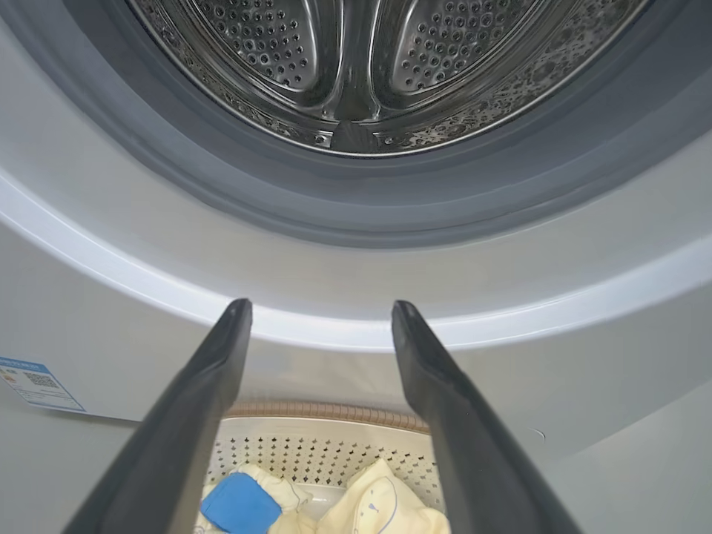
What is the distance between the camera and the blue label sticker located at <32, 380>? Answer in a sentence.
The blue label sticker located at <32, 380> lies at roughly 30.0cm from the camera.
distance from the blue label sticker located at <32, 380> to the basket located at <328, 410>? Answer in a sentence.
Measured point to point, the blue label sticker located at <32, 380> and the basket located at <328, 410> are 27.0cm apart.
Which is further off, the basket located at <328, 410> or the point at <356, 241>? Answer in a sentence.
Checking the basket located at <328, 410> against the point at <356, 241>, the farther from the camera turns out to be the basket located at <328, 410>.
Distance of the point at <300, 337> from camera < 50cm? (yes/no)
Yes
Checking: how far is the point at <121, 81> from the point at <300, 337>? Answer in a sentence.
Measured in 3D, the distance from the point at <121, 81> to the point at <300, 337> is 17.5cm.
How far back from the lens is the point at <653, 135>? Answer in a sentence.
The distance from the camera to the point at <653, 135> is 15.5cm.
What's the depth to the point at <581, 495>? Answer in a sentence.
Along the camera's viewing axis, the point at <581, 495> is 42.8cm out.
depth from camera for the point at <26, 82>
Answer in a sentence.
As far as I can tell, the point at <26, 82> is 13.4cm from the camera.
